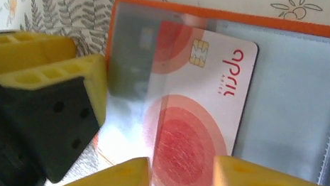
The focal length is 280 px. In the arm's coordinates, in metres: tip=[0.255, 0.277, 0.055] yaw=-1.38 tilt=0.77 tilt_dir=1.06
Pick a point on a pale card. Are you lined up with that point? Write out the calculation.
Pale card: pixel (195, 129)
Going straight down, the gripper lands at: (229, 147)
Error right in the picture ≈ -0.018 m
Error up in the picture ≈ 0.006 m
Picture right, in the arm's axes = (cos(yaw), sin(yaw)) = (cos(-1.38), sin(-1.38)) = (0.190, -0.982)
Picture up, in the arm's axes = (-sin(yaw), cos(yaw)) = (0.982, 0.190)
Move = error right × picture right + error up × picture up = -0.018 × (0.190, -0.982) + 0.006 × (0.982, 0.190) = (0.002, 0.019) m
Goal = tip + move = (0.255, 0.277) + (0.002, 0.019) = (0.257, 0.296) m
Distance to move = √(0.002² + 0.019²) = 0.019 m
Lined up (within 0.02 m)? 0.019 < 0.02, so yes
